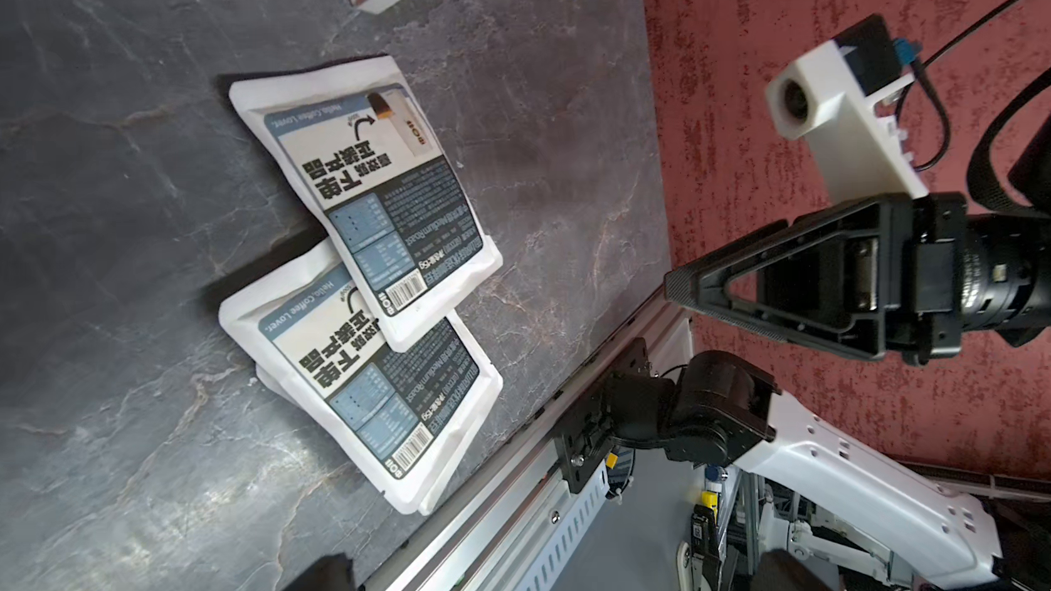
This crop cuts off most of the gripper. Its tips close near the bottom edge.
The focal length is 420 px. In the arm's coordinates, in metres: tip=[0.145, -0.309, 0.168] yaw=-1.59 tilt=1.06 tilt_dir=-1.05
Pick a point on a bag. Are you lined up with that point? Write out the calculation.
Bag: at (338, 121)
Where the gripper would land if lowered straight down: (249, 460)
Offset right in the picture ≈ 0.030 m
Offset up in the picture ≈ 0.145 m
Picture right, in the arm's axes = (cos(yaw), sin(yaw)) = (cos(-1.59), sin(-1.59)) = (-0.019, -1.000)
Picture up, in the arm's axes = (-sin(yaw), cos(yaw)) = (1.000, -0.019)
Move = offset right × picture right + offset up × picture up = 0.030 × (-0.019, -1.000) + 0.145 × (1.000, -0.019) = (0.144, -0.033) m
New position = tip + move = (0.145, -0.309) + (0.144, -0.033) = (0.289, -0.342) m
Distance to move = √(0.144² + (-0.033)²) = 0.148 m
Lined up (within 0.02 m)? 0.148 ≥ 0.02, so no
